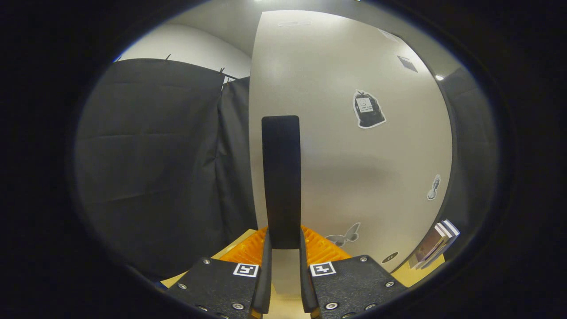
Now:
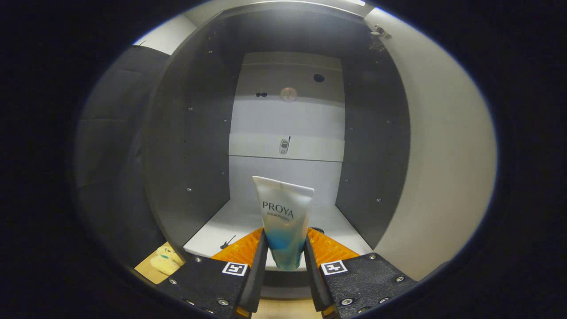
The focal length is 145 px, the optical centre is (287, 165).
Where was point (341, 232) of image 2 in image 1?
[361, 204]
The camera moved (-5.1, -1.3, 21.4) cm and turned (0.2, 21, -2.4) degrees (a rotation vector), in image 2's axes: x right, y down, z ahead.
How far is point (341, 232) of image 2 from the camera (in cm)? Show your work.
In image 1: (361, 204)
Lens distortion: too large to triangulate
Depth by eye: about 28.2 cm
